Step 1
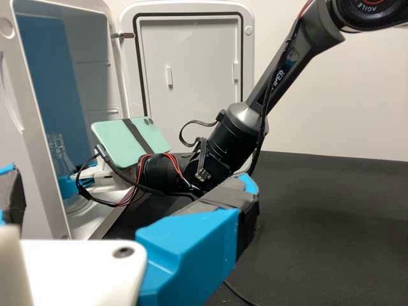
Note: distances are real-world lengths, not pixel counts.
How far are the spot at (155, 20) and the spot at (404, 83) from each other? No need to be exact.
56 cm

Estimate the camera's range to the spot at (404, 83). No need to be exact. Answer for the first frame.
65 cm

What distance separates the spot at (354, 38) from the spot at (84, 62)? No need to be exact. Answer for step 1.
57 cm

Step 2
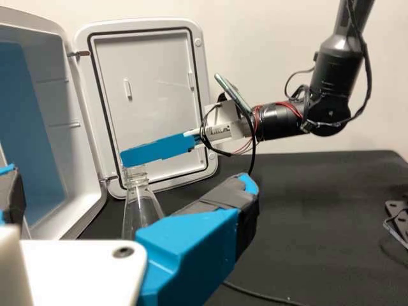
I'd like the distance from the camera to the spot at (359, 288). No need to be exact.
32 cm

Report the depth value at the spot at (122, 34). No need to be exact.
57 cm

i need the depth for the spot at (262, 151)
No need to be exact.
81 cm

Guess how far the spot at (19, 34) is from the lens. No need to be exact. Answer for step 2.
47 cm

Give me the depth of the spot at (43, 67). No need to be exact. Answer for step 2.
55 cm

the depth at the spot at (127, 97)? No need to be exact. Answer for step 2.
60 cm

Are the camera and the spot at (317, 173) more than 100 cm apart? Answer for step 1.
No

